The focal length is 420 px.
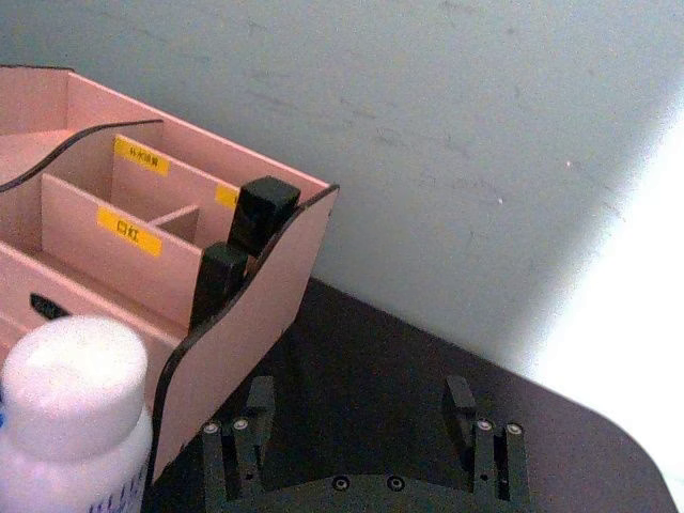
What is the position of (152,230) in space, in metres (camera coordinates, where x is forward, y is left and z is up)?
(0.255, 0.114, 0.016)

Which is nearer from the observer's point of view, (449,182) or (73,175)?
(73,175)

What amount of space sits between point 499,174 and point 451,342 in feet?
0.63

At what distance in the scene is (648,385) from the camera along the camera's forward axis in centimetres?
42.3

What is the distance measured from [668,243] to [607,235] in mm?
49

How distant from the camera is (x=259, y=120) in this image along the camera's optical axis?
437 millimetres

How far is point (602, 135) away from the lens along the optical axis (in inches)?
13.92

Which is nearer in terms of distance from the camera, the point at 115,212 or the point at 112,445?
the point at 112,445

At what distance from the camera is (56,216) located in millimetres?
280

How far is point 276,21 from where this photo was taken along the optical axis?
0.39 m

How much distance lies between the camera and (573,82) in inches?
13.59

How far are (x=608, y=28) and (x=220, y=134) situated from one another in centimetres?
36.6

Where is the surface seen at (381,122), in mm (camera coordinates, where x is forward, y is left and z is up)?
(401, -39, 129)

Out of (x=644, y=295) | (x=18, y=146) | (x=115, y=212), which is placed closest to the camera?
(x=115, y=212)

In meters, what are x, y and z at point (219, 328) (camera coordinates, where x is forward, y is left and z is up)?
(0.223, 0.064, -0.038)

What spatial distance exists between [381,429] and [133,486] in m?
0.21

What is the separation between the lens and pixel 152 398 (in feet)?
0.72

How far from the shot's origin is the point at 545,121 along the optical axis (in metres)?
0.36

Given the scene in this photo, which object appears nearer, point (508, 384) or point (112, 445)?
point (112, 445)

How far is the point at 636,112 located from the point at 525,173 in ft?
0.31

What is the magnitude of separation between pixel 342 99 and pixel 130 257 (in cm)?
24.4

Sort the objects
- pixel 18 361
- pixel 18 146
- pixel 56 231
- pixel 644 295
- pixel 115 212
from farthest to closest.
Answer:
pixel 644 295
pixel 18 146
pixel 56 231
pixel 115 212
pixel 18 361

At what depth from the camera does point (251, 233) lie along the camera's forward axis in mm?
258
